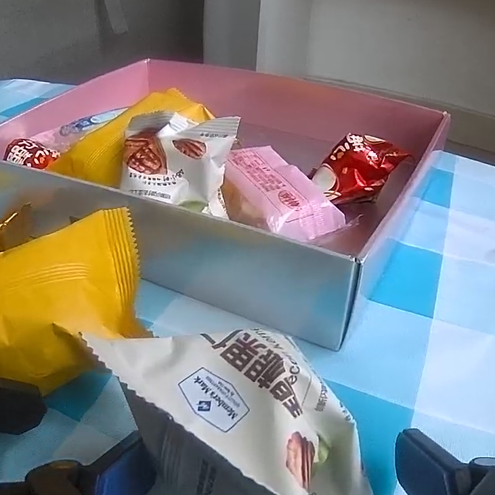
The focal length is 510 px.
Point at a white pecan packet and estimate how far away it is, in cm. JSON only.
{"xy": [252, 430], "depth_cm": 11.6}
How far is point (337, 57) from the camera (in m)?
1.15
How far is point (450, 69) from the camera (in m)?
1.09
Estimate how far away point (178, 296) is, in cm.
22.2
